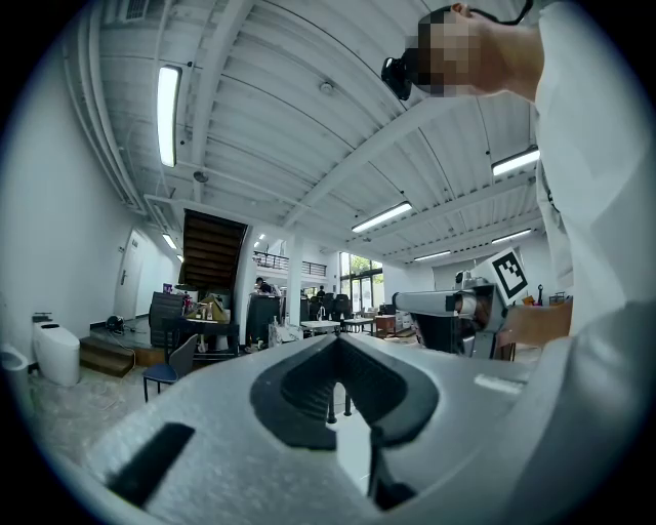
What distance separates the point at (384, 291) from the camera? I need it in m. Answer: Roughly 5.70m
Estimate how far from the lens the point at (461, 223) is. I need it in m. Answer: Roughly 3.02m
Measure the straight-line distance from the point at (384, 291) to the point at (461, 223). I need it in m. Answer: Roughly 3.58m
